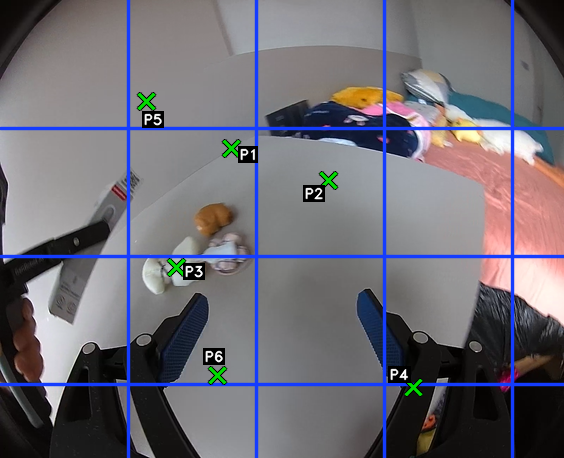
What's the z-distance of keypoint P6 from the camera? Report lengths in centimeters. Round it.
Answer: 14 centimetres
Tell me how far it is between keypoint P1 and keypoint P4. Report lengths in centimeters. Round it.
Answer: 51 centimetres
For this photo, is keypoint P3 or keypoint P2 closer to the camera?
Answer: keypoint P3
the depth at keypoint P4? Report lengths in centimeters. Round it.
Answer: 5 centimetres
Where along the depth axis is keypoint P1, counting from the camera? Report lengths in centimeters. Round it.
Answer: 46 centimetres
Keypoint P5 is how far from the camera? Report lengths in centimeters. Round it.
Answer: 28 centimetres
